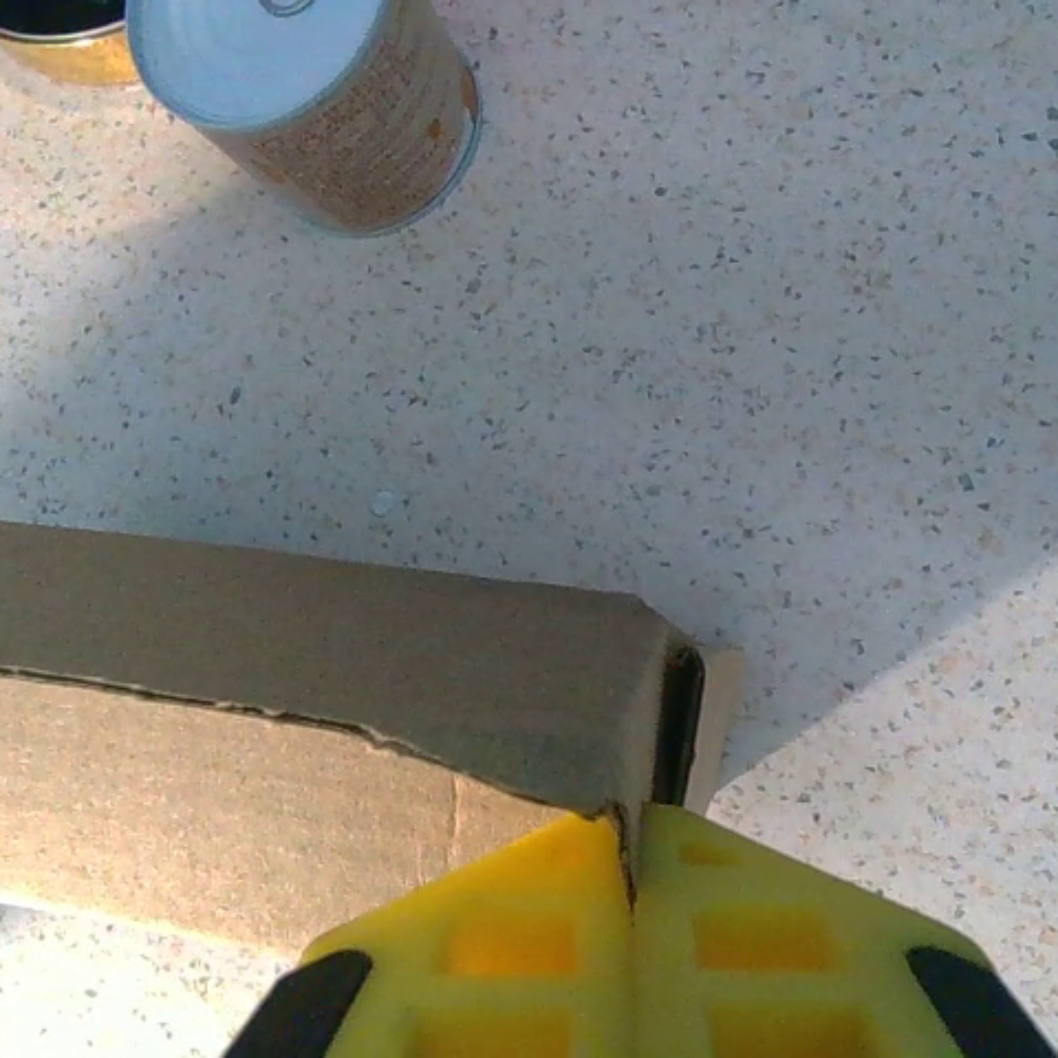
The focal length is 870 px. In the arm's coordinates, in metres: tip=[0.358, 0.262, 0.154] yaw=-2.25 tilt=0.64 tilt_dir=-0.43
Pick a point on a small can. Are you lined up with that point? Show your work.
Small can: pixel (342, 100)
Where the gripper would land if lowered vertically: (730, 750)
Offset right in the image ≈ -0.089 m
Offset up in the image ≈ 0.163 m
Image right, in the arm's axes = (cos(yaw), sin(yaw)) = (cos(-2.25), sin(-2.25)) = (-0.628, -0.778)
Image up, in the arm's axes = (-sin(yaw), cos(yaw)) = (0.778, -0.628)
Move = offset right * image right + offset up * image up = -0.089 * (-0.628, -0.778) + 0.163 * (0.778, -0.628) = (0.183, -0.033) m
New position = tip + move = (0.358, 0.262) + (0.183, -0.033) = (0.541, 0.229) m
Distance to move = sqrt(0.183^2 + (-0.033)^2) = 0.186 m
Lined up (within 0.02 m)? 0.186 >= 0.02, so no
